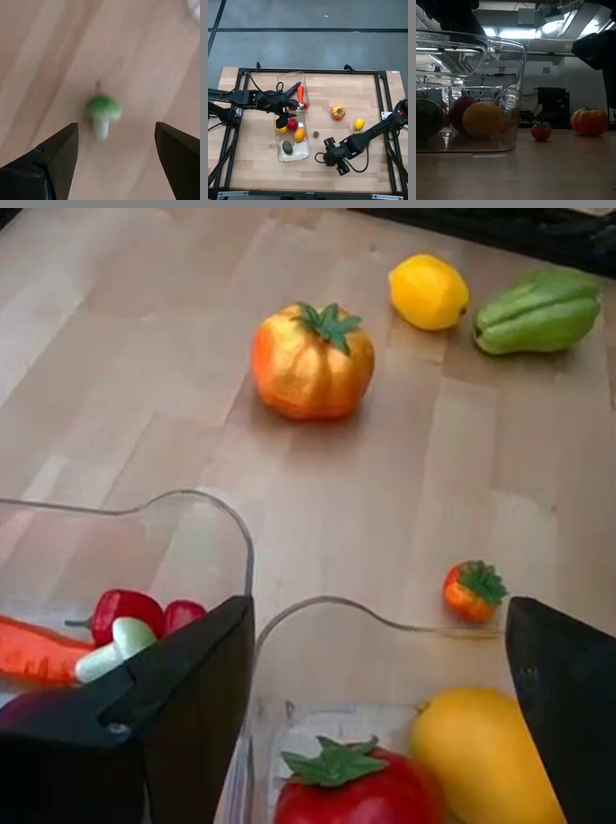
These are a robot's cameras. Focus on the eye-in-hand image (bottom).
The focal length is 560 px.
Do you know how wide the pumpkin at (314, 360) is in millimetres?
79 millimeters

